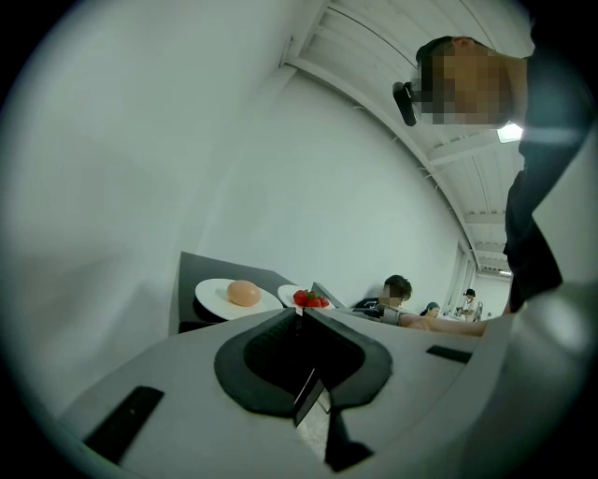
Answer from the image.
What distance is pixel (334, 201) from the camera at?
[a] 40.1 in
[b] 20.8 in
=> [a] 40.1 in
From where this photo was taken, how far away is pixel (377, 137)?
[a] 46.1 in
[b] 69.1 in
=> [a] 46.1 in
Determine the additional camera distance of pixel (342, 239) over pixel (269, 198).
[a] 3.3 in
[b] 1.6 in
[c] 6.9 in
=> [c] 6.9 in
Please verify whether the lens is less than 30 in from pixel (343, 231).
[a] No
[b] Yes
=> [a] No
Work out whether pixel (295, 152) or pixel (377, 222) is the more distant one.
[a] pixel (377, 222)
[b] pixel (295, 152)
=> [a] pixel (377, 222)
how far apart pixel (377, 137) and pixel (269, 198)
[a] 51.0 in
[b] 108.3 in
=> [a] 51.0 in
